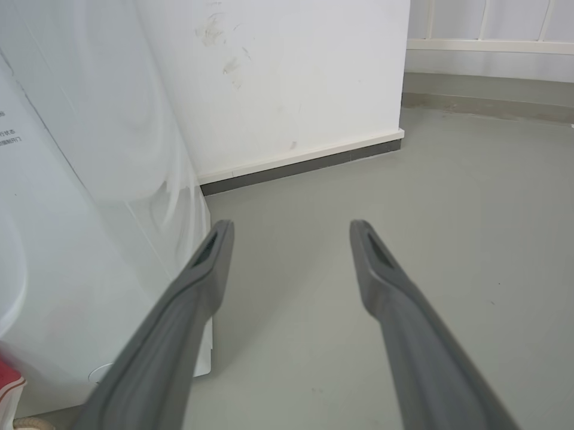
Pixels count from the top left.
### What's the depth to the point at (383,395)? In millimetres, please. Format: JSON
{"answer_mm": 473}

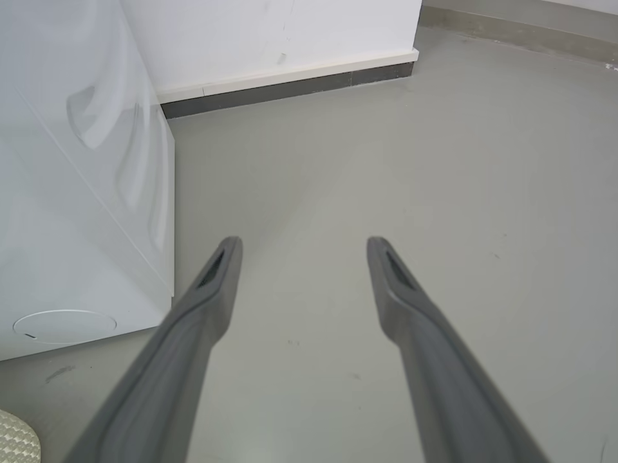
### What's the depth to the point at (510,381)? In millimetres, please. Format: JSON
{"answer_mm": 437}

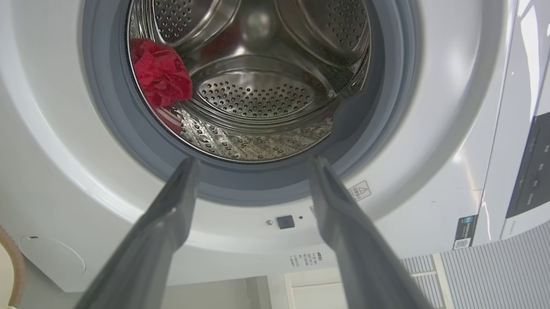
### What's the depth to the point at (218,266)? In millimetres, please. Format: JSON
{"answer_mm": 432}

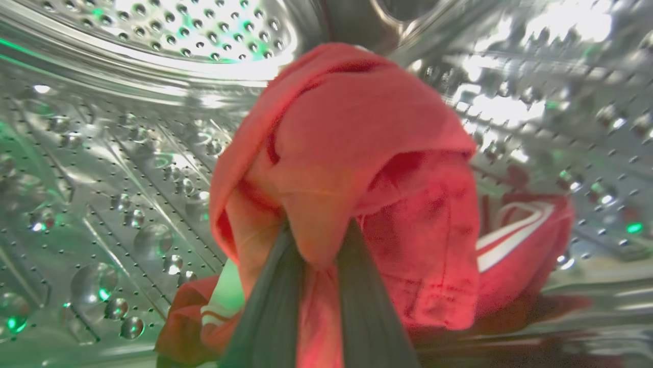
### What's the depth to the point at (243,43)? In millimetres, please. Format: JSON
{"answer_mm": 265}

